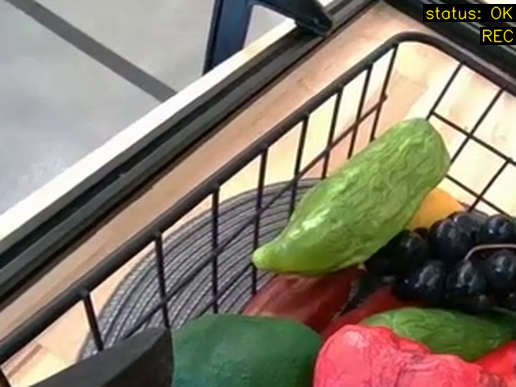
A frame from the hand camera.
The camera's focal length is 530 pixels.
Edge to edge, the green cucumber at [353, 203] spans 1.6in.
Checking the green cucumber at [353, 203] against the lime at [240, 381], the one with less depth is the lime.
